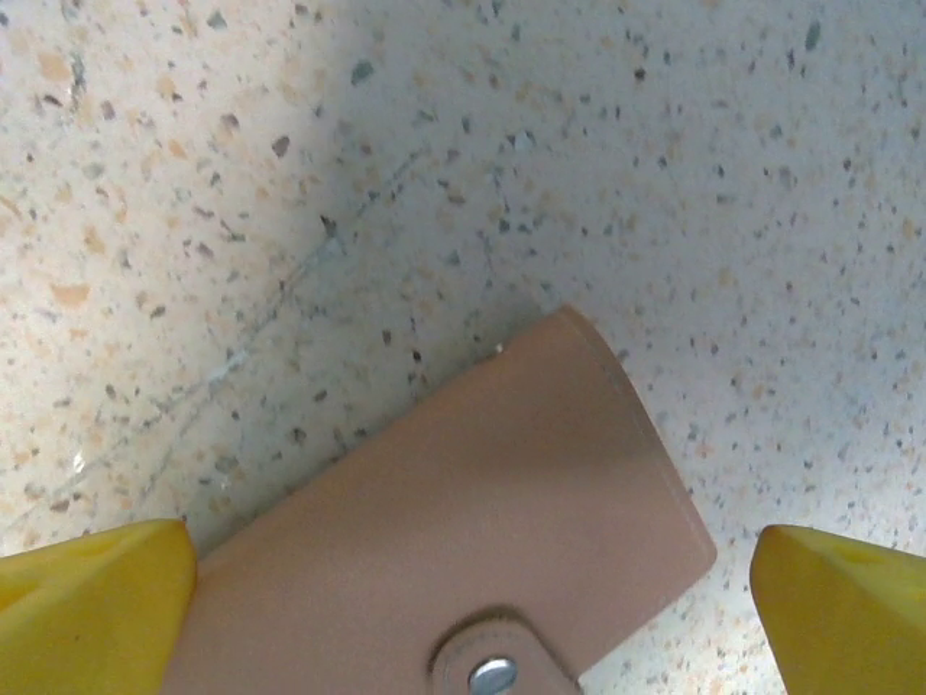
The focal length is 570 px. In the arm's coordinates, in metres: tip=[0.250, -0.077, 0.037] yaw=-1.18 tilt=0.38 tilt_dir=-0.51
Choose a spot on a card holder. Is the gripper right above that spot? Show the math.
Card holder: at (463, 521)
Spot straight below the gripper: (459, 532)
Error right in the picture ≈ 0.001 m
Error up in the picture ≈ 0.002 m
Picture right, in the arm's axes = (cos(yaw), sin(yaw)) = (cos(-1.18), sin(-1.18)) = (0.381, -0.925)
Picture up, in the arm's axes = (-sin(yaw), cos(yaw)) = (0.925, 0.381)
Move = error right × picture right + error up × picture up = 0.001 × (0.381, -0.925) + 0.002 × (0.925, 0.381) = (0.002, 0.000) m
Goal = tip + move = (0.250, -0.077) + (0.002, 0.000) = (0.252, -0.077) m
Length of the move = √(0.002² + 0.000²) = 0.002 m
Lined up (within 0.02 m)? 0.002 < 0.02, so yes
